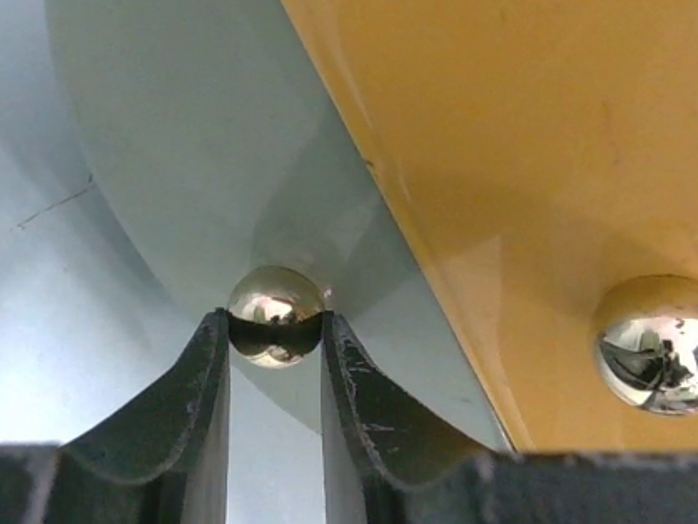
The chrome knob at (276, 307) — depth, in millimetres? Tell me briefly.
From the viewpoint of this photo, the chrome knob at (276, 307) is 140 mm away.
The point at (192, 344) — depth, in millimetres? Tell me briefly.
From the viewpoint of this photo, the point at (192, 344) is 121 mm away.
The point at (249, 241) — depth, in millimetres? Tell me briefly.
From the viewpoint of this photo, the point at (249, 241) is 147 mm away.
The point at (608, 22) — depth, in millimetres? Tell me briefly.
From the viewpoint of this photo, the point at (608, 22) is 94 mm away.
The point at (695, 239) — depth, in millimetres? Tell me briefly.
From the viewpoint of this photo, the point at (695, 239) is 109 mm away.
